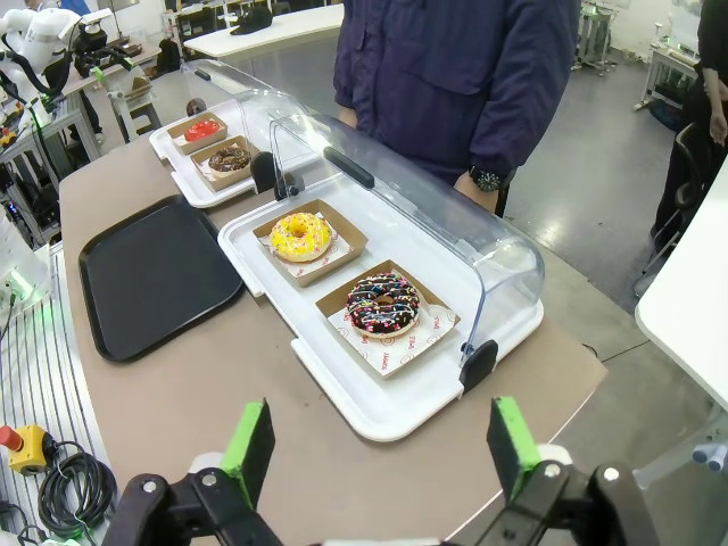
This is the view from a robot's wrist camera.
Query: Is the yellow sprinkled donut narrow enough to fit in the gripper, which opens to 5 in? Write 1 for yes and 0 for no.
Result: 1
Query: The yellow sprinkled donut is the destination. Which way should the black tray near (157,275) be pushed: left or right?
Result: right
